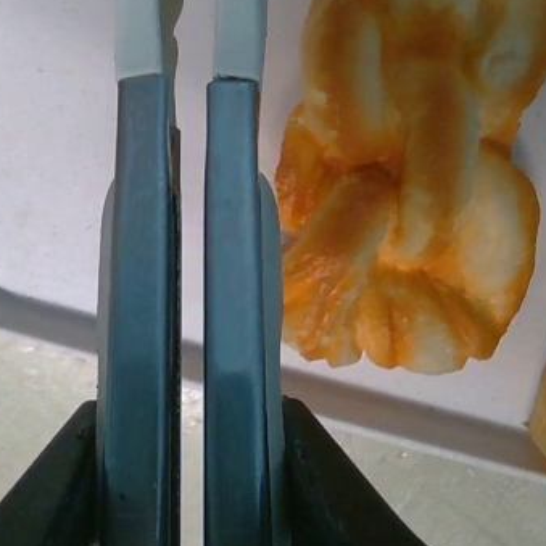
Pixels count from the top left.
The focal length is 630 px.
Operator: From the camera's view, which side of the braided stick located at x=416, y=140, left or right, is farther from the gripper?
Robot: right
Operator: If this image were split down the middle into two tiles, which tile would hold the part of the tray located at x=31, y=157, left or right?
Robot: left
